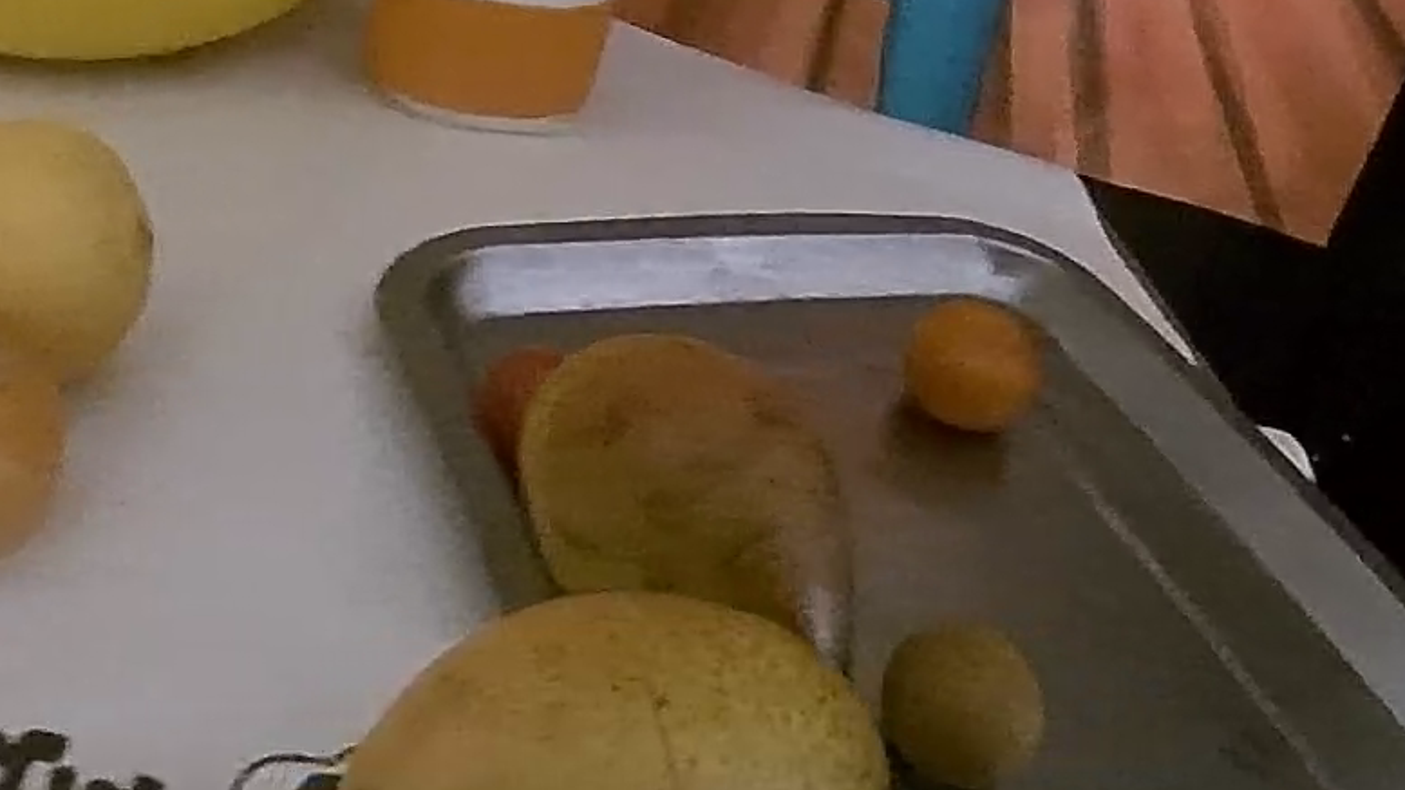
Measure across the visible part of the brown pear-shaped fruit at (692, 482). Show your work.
Actual size ≈ 5.7 cm
Opposite edges: (515, 435), (847, 523)
Apparent size = √((847 - 515)² + (523 - 435)²) = 343 px
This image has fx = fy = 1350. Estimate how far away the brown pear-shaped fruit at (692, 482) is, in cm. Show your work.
Depth = focal length × actual size / apparent size = 1350 × 5.7 / 343 = 22.4 cm
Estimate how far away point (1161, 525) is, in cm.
30.1
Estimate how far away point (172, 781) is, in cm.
19.1
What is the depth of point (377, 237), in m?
0.343
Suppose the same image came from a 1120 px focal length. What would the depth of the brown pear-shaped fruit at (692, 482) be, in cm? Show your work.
Depth = focal length × actual size / apparent size = 1120 × 5.7 / 343 = 18.6 cm
